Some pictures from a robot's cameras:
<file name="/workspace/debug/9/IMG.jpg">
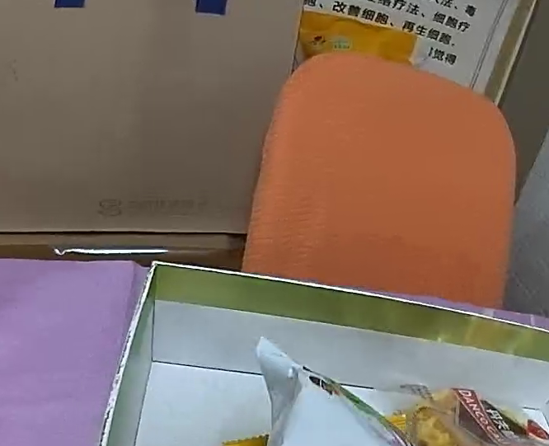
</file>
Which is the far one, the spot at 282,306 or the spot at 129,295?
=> the spot at 129,295
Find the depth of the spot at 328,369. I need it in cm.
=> 28.0 cm
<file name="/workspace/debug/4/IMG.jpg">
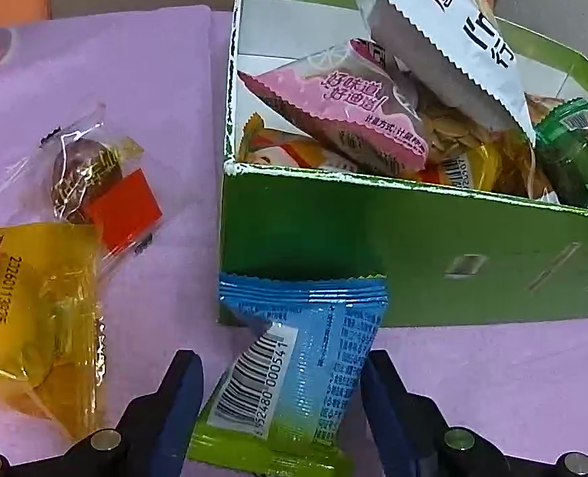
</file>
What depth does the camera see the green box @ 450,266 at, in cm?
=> 11.6 cm
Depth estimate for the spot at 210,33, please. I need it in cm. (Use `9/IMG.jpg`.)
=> 62.5 cm
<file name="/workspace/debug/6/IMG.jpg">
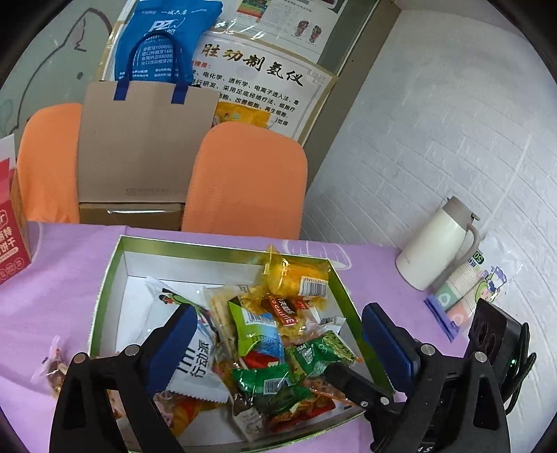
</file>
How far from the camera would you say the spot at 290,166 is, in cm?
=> 62.0 cm
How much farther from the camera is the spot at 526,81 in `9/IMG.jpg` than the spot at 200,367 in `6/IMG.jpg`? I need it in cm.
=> 81.1 cm
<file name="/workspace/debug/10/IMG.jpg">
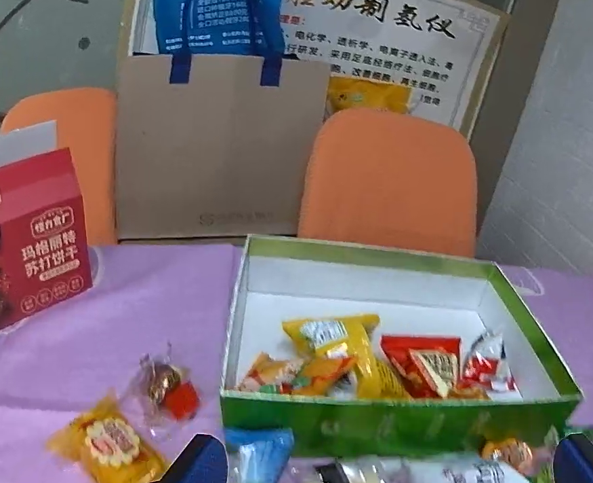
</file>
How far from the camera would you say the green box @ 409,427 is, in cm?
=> 25.5 cm
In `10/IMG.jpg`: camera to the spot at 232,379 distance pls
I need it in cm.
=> 30.0 cm
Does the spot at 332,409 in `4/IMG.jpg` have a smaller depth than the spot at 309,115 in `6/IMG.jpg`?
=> yes
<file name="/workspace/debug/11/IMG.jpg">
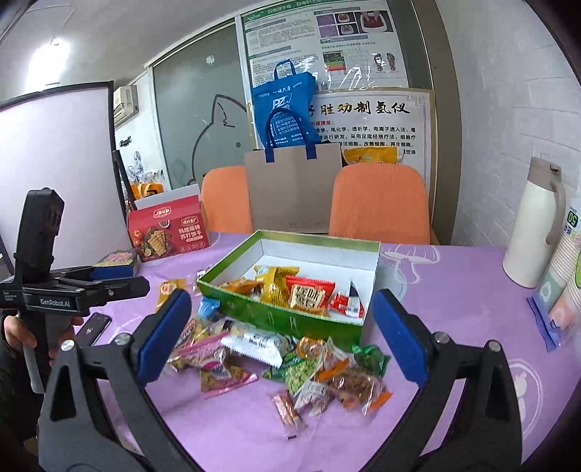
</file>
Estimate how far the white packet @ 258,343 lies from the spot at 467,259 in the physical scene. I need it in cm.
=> 47.8 cm
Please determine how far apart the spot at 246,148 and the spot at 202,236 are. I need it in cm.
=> 81.3 cm
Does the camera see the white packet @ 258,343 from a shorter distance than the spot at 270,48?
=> yes
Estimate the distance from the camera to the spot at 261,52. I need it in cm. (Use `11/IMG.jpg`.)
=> 86.4 cm
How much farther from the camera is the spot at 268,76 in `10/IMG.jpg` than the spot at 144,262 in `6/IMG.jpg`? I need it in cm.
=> 55.4 cm
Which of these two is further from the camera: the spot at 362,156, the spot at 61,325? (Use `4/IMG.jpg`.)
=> the spot at 362,156
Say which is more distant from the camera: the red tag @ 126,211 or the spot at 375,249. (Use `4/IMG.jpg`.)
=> the red tag @ 126,211
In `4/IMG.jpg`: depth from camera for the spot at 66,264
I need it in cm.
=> 10.4 cm
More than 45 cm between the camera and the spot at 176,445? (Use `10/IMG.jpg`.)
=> no
